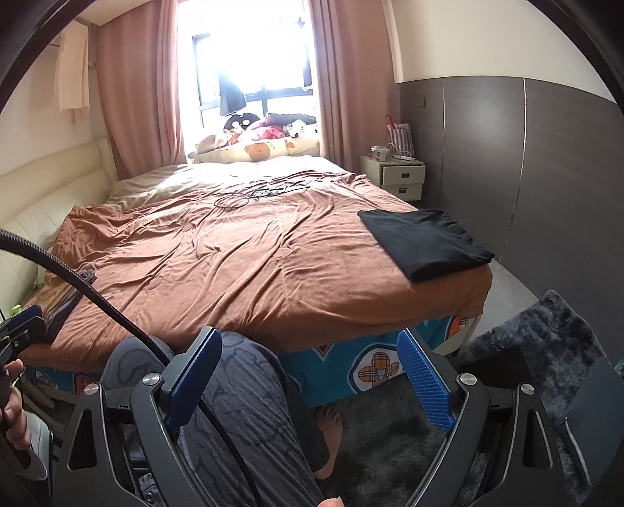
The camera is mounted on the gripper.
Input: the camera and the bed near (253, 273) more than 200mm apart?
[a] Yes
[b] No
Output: a
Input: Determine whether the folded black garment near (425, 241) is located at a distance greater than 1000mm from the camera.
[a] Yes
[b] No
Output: b
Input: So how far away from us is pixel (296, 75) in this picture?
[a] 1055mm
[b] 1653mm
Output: b
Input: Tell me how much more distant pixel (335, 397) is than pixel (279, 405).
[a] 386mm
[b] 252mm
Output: b
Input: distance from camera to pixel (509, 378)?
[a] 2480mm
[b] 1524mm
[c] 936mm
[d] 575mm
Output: d
